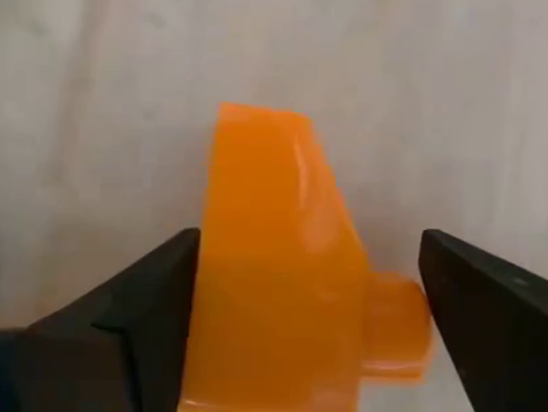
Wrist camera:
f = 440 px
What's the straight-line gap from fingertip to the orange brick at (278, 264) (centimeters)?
1.7

